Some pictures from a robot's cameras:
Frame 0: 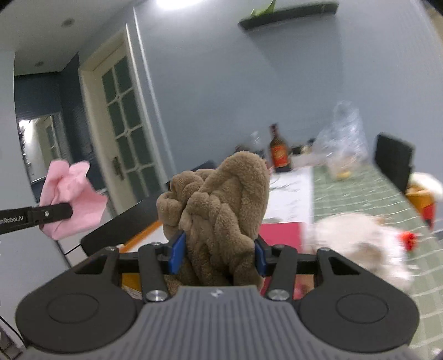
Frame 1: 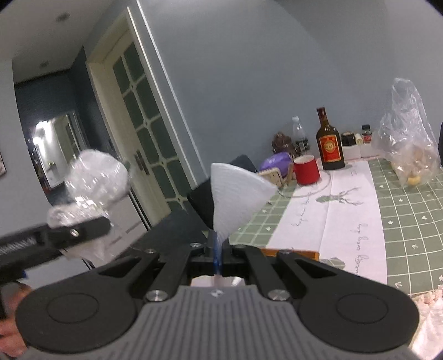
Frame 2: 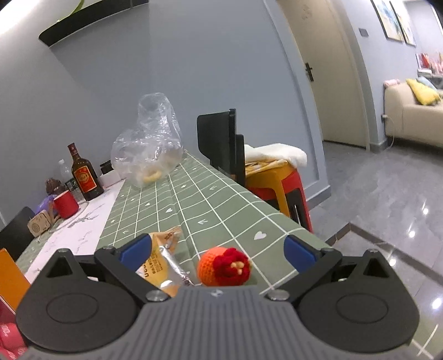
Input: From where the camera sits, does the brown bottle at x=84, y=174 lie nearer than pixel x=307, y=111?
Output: Yes.
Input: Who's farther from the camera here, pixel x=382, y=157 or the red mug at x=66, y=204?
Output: Pixel x=382, y=157.
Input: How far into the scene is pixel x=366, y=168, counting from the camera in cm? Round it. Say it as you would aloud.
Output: One hundred fifty-five centimetres.
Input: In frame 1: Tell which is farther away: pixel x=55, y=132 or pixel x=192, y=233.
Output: Pixel x=55, y=132.
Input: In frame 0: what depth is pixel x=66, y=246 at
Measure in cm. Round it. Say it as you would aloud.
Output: One hundred thirty-seven centimetres.
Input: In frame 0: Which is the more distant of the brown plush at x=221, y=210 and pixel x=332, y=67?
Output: Pixel x=332, y=67.
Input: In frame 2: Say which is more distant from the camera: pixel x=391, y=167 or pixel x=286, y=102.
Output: Pixel x=391, y=167.
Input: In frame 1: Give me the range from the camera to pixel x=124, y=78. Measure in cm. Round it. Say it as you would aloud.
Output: One hundred fifty-two centimetres.
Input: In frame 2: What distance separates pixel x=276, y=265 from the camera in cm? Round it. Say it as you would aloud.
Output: Nineteen centimetres.
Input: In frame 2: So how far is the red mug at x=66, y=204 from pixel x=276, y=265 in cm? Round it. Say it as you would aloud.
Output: Seventy-eight centimetres.
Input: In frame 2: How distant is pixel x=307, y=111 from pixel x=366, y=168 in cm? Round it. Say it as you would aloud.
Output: Ninety-three centimetres.
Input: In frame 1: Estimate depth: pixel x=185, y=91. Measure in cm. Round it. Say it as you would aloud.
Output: One hundred fourteen centimetres.
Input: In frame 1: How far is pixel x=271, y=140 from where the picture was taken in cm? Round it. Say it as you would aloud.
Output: One hundred one centimetres.
